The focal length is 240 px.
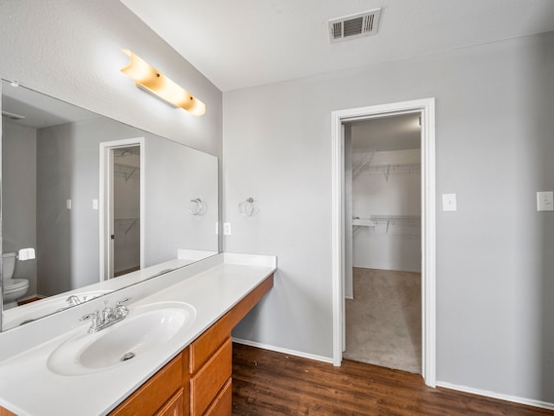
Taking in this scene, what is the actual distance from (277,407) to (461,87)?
2.48 metres

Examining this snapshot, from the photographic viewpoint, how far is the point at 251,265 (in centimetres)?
213

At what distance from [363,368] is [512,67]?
2387 millimetres

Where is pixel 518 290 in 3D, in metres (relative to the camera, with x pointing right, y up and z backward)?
(1.59, -0.54, -1.56)

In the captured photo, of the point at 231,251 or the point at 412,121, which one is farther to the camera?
the point at 412,121

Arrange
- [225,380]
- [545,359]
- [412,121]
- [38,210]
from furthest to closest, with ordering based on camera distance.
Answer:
1. [412,121]
2. [545,359]
3. [225,380]
4. [38,210]

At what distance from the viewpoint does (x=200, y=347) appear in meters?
1.04

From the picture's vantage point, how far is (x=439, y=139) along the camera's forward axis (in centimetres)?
169

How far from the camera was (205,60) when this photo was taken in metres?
1.77

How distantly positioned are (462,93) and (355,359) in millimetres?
2197

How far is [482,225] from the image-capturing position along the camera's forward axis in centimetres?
162

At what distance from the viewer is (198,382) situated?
1036 millimetres

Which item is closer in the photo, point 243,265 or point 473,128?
point 473,128

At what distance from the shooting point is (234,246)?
2.20m

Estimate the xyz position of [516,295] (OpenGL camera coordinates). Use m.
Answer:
(1.58, -0.58, -1.57)

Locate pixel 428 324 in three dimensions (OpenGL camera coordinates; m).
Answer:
(1.10, -0.84, -1.71)

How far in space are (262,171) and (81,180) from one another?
4.21 feet

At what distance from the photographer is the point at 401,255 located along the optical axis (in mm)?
4480

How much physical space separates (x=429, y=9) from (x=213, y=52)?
4.42 ft

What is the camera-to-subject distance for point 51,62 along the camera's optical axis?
0.99m

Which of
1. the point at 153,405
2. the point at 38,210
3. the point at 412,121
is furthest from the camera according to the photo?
the point at 412,121

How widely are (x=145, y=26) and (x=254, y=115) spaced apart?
0.96 m

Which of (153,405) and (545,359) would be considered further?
(545,359)
